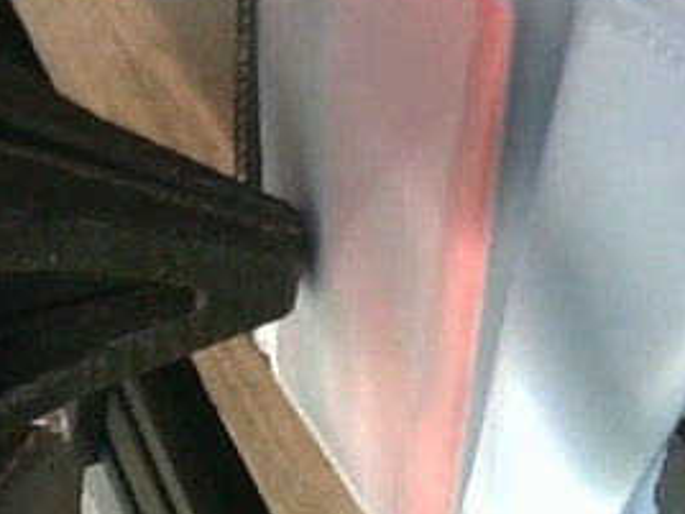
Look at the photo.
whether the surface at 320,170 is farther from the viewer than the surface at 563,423 Yes.
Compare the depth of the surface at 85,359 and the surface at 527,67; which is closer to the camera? The surface at 527,67 is closer to the camera.
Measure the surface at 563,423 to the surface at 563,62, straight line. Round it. Roughly 3 cm in a straight line.
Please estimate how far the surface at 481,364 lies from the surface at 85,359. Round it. Roughly 6 cm in a straight line.
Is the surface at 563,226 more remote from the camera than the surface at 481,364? No.
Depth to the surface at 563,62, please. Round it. I'd estimate 9 cm.
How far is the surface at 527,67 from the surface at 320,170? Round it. 5 cm or so.
